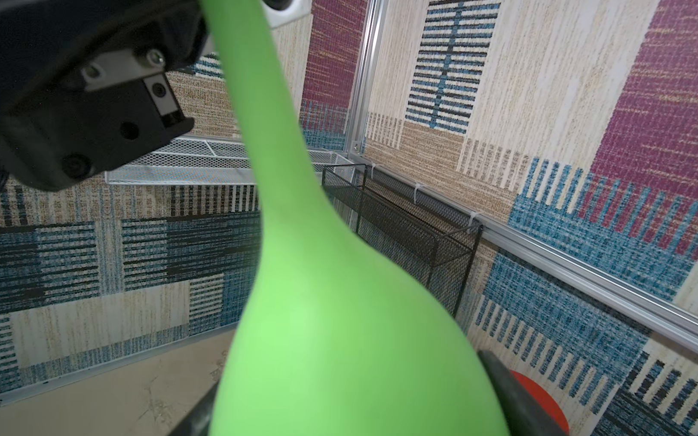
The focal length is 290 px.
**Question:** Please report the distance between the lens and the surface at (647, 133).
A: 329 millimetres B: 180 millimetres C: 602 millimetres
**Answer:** A

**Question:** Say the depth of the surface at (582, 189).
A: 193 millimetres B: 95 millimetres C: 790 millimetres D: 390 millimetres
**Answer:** D

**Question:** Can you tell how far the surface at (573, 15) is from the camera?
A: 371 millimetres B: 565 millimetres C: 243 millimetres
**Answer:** A

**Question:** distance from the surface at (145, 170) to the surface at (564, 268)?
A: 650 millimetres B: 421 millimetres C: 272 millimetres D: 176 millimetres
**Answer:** A

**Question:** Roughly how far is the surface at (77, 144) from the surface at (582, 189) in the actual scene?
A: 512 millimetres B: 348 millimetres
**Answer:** A

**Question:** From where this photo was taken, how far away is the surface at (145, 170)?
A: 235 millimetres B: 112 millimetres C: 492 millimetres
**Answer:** C

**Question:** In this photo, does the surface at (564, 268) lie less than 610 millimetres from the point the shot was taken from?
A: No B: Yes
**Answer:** B

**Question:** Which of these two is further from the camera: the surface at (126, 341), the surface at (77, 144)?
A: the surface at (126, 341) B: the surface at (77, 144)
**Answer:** A

